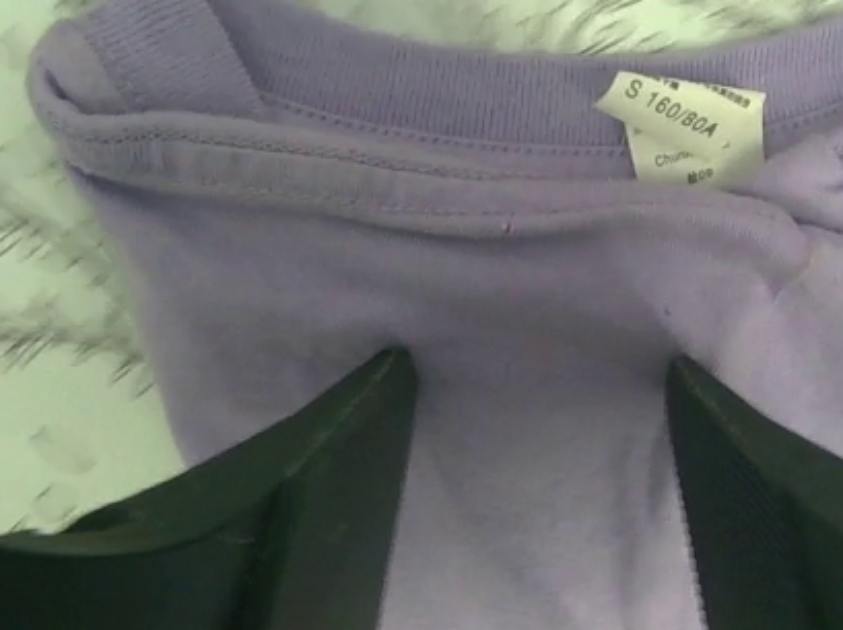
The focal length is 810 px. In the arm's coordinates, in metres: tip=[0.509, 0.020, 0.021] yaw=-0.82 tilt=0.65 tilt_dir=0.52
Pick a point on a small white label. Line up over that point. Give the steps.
Small white label: at (714, 122)
Going straight down, the gripper lands at: (529, 364)
Gap right in the image ≈ 0.033 m
Gap up in the image ≈ 0.046 m
Image right, in the arm's axes = (cos(yaw), sin(yaw)) = (cos(-0.82), sin(-0.82)) = (0.682, -0.731)
Image up, in the arm's axes = (-sin(yaw), cos(yaw)) = (0.731, 0.682)
Move = gap right * image right + gap up * image up = 0.033 * (0.682, -0.731) + 0.046 * (0.731, 0.682) = (0.056, 0.007) m
Target = tip + move = (0.509, 0.020) + (0.056, 0.007) = (0.565, 0.027) m
Distance to move = sqrt(0.056^2 + 0.007^2) = 0.056 m
Lined up already (within 0.02 m)? 0.056 >= 0.02, so no
